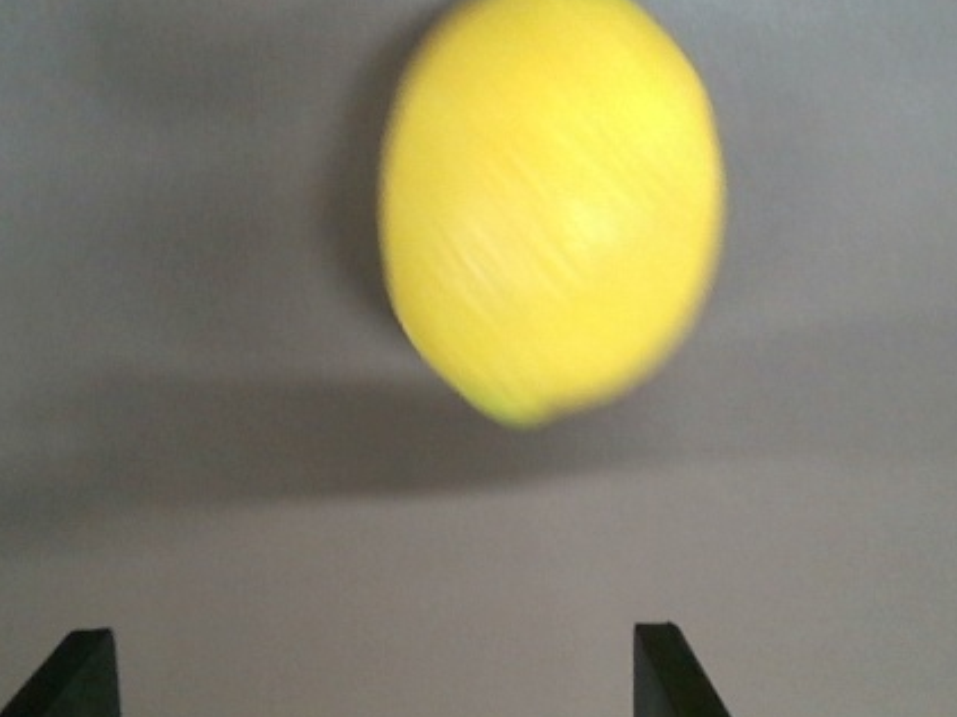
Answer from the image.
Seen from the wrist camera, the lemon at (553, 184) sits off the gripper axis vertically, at 8.3cm up.
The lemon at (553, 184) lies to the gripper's right.
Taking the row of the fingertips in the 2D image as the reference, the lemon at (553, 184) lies above it.
